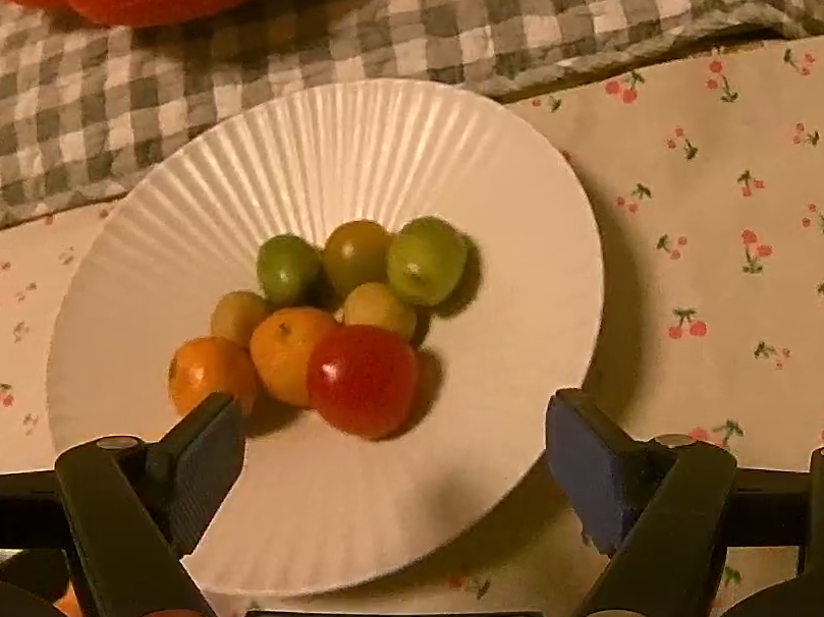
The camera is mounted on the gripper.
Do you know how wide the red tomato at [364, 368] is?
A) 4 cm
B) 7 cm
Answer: A
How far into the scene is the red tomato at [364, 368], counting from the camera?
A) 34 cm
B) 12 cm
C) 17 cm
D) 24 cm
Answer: D
